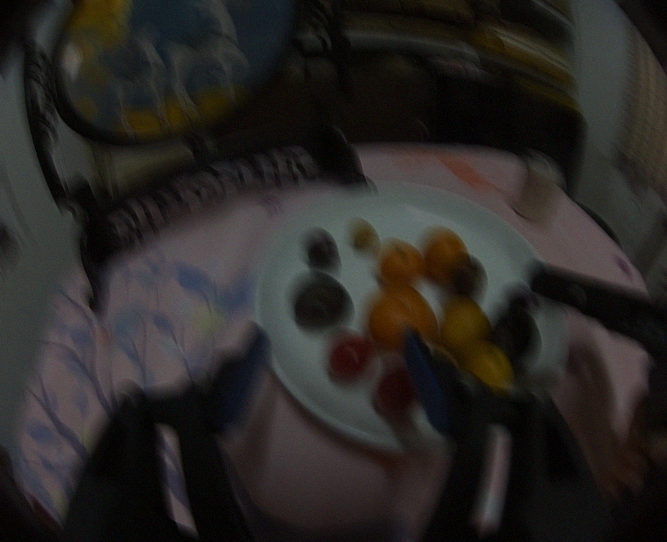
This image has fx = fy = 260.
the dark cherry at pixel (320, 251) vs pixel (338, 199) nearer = the dark cherry at pixel (320, 251)
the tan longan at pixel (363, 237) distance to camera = 229 millimeters
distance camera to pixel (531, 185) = 255 millimeters
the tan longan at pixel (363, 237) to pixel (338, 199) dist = 56 millimeters
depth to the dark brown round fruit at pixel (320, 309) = 167 millimeters
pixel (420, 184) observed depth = 350 millimeters
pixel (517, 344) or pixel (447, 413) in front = pixel (447, 413)
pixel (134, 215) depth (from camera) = 241 millimeters
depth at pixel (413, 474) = 108 millimeters
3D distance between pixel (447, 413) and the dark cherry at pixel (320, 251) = 164 millimeters
